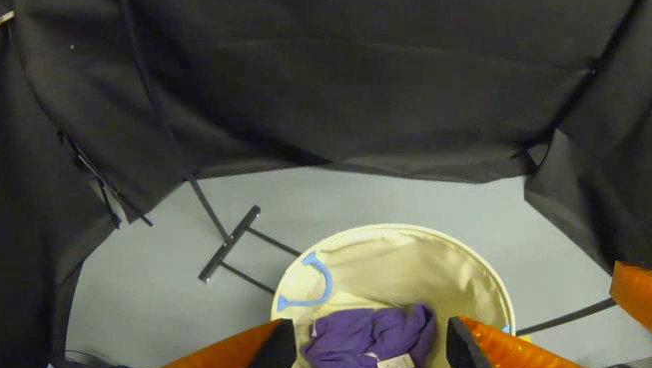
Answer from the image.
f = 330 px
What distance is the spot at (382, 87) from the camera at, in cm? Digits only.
70.4
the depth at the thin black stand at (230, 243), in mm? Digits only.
876
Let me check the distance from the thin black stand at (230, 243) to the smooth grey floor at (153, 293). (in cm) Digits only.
31.6
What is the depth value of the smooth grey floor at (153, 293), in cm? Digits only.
81.2
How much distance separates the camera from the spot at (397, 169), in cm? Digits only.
93.1
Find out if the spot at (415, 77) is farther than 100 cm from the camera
No
